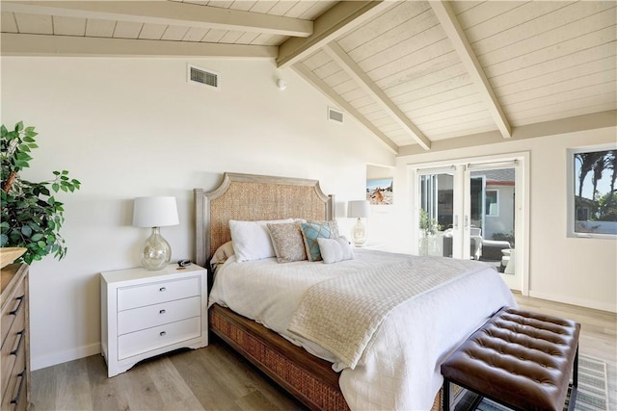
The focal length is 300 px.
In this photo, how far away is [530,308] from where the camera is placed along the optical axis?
3537 millimetres

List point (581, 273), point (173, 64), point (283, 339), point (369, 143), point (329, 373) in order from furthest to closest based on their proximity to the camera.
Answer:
1. point (369, 143)
2. point (581, 273)
3. point (173, 64)
4. point (283, 339)
5. point (329, 373)

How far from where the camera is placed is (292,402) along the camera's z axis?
1867 mm

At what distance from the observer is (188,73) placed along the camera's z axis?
298cm

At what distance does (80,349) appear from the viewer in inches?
95.2

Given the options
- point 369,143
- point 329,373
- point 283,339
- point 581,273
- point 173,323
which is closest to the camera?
point 329,373

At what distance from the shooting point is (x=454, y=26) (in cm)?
266

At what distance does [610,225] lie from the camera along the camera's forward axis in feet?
11.7

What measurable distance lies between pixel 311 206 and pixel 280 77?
1.68 metres

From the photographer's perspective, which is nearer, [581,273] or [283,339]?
[283,339]

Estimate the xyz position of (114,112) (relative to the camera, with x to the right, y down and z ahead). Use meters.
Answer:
(-1.65, -0.80, 2.56)

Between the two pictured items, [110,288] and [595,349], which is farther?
[595,349]

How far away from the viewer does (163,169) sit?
2.82 m

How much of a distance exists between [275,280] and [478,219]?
396 cm

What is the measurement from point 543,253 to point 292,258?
3.41 meters

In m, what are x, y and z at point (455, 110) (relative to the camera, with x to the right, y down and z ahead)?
(1.94, -1.26, 3.98)

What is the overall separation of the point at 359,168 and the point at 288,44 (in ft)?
6.90

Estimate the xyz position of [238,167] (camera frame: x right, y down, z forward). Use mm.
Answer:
(-780, -420, 3359)

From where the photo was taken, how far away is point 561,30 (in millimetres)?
2590

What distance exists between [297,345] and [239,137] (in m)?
2.36

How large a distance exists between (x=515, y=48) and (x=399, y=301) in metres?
2.80

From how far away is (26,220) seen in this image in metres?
1.87

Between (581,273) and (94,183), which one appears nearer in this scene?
(94,183)
